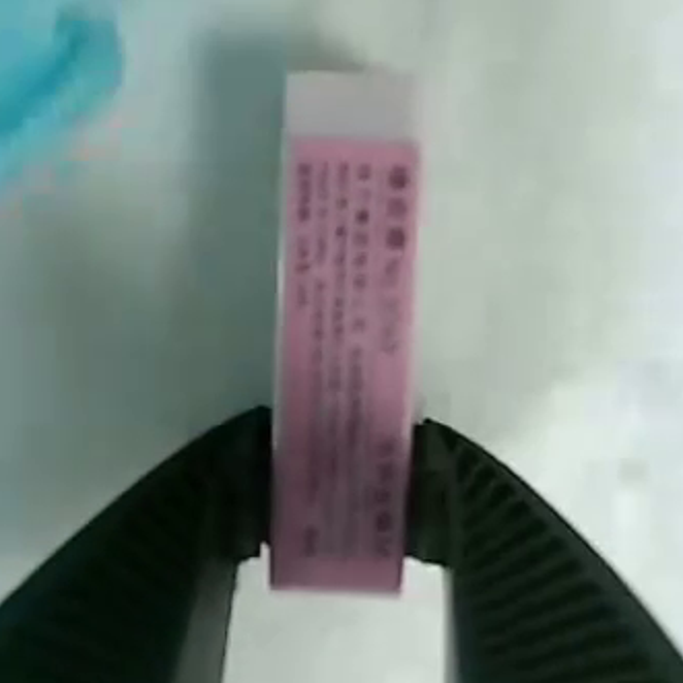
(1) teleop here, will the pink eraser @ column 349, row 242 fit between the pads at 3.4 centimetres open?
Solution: yes
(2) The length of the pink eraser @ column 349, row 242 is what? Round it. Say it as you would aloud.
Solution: six centimetres
